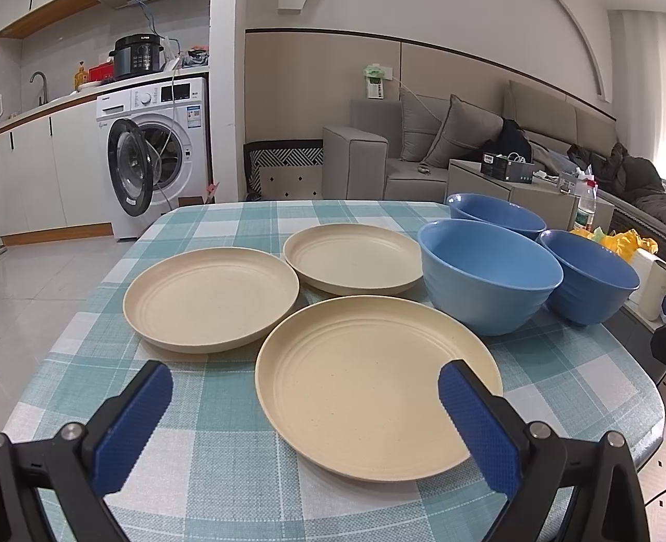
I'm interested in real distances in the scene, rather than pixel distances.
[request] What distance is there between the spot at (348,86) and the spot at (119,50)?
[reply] 1440 mm
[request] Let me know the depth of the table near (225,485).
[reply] 163 mm
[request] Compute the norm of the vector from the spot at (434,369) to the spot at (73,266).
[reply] 1751 mm
